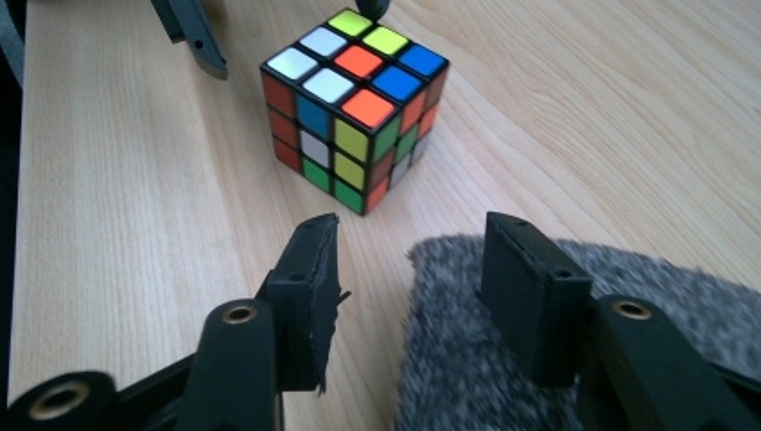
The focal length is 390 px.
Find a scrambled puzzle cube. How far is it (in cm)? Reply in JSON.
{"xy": [352, 83], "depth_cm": 14.9}
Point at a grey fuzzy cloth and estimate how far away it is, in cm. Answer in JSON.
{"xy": [465, 390], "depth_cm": 12.3}
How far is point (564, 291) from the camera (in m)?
0.070
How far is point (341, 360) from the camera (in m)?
0.150
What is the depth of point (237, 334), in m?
0.062
